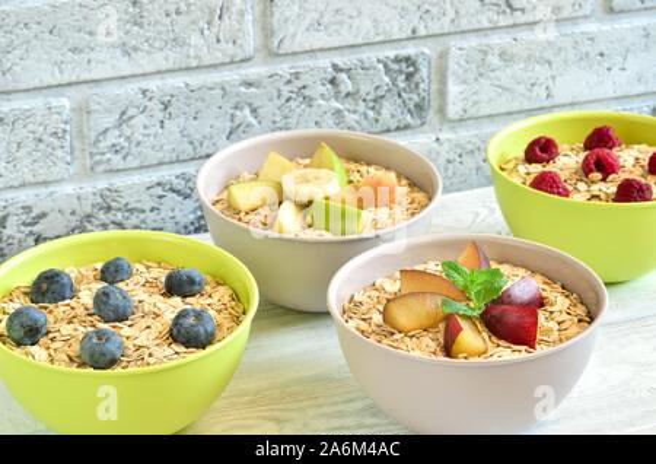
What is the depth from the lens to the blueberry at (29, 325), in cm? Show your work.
Opposite edges: (5, 325), (47, 325)
Real size parallel to the image plane ≈ 2.1 cm
Size in the image = 47 − 5 = 42 px
Focal length ≈ 1800 px
Distance from the camera = focal length × real size / size in the image = 1800 × 2.1 / 42 = 90.0 cm
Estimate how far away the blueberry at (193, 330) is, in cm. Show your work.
Opposite edges: (169, 328), (216, 328)
Real size parallel to the image plane ≈ 2.4 cm
Size in the image = 216 − 169 = 47 px
Distance from the camera = focal length × real size / size in the image = 1800 × 2.4 / 47 = 91.9 cm
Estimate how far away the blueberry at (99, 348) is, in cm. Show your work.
Opposite edges: (79, 348), (124, 348)
Real size parallel to the image plane ≈ 2.2 cm
Size in the image = 124 − 79 = 45 px
Distance from the camera = focal length × real size / size in the image = 1800 × 2.2 / 45 = 88.0 cm
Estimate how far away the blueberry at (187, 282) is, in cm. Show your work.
Opposite edges: (164, 283), (206, 283)
Real size parallel to the image plane ≈ 2.3 cm
Size in the image = 206 − 164 = 42 px
Distance from the camera = focal length × real size / size in the image = 1800 × 2.3 / 42 = 98.6 cm
